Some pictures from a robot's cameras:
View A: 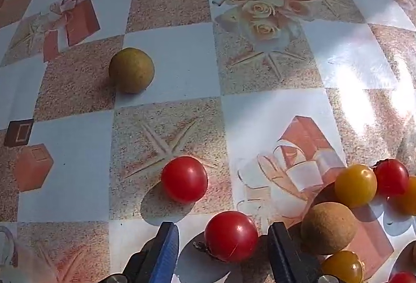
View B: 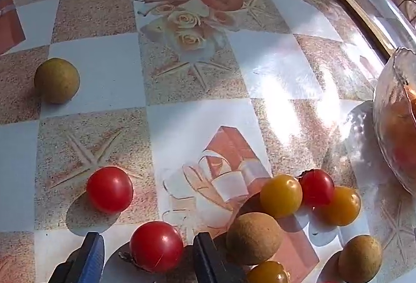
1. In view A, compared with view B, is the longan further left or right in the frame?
Right
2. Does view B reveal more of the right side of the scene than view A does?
Yes
